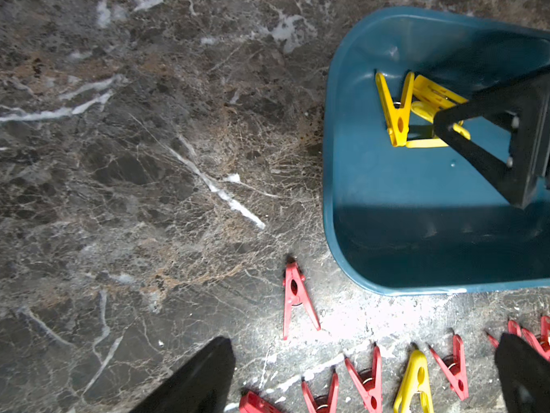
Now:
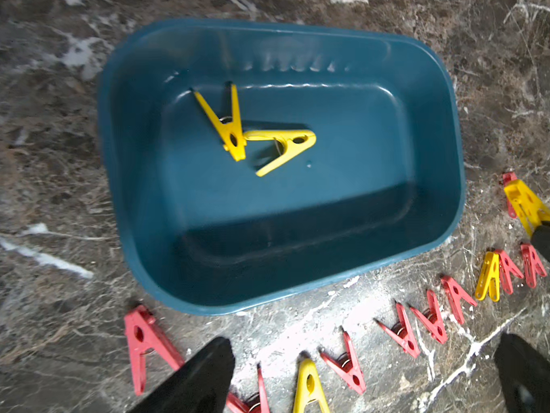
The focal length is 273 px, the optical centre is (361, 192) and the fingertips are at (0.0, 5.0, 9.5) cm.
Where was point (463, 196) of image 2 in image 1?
out of view
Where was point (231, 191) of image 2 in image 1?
[382, 175]
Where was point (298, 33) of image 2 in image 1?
[482, 28]
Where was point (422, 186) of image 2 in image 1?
out of view
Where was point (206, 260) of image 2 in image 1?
[352, 237]
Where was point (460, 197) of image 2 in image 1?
out of view
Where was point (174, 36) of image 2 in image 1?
[391, 22]
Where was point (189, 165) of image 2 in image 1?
[354, 142]
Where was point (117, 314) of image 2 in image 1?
[276, 265]
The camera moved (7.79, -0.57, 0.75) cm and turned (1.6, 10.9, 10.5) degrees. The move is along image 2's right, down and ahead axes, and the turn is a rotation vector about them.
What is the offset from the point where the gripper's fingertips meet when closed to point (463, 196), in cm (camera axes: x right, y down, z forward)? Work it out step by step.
Match in image 1: out of view, so can't triangulate
Estimated depth ≈ 24.2 cm
Right of the camera = (x - centre x) · depth / focal length = (463 - 361) · 24.2 / 273 = 9.0 cm
Down from the camera = (y - centre y) · depth / focal length = (196 - 192) · 24.2 / 273 = 0.4 cm
From the fingertips = (right, down, depth) - fingertips = (9.0, 0.4, 24.2) - (0.0, 5.0, 9.5) = (9.0, -4.6, 14.7) cm
Between the fingers? no
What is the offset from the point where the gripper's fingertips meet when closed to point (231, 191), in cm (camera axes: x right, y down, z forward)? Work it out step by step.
Match in image 1: (382, 175)
Lens distortion: small
Without the rotation = (382, 175) rotated by (-1.6, -10.9, -10.5) degrees = (327, 184)
Shift in x = 327 - 231 = 96 px
Pixels from centre = 327 - 361 = -34 px
Depth = (focal length · move right - pixels from centre · move ahead) / shift = (273 · 7.79 - (-34) · 0.75) / 96 = (2126.67 - (-25.5)) / 96 = 2152.17 / 96 = 22.4 cm
Right of the camera = (x - centre x) · depth / focal length = (231 - 361) · 22.4 / 273 = -10.7 cm
Down from the camera = (y - centre y) · depth / focal length = (191 - 192) · 22.4 / 273 = -0.1 cm
From the fingertips = (right, down, depth) - fingertips = (-10.7, -0.1, 22.4) - (0.0, 5.0, 9.5) = (-10.7, -5.1, 12.9) cm
Between the fingers? no
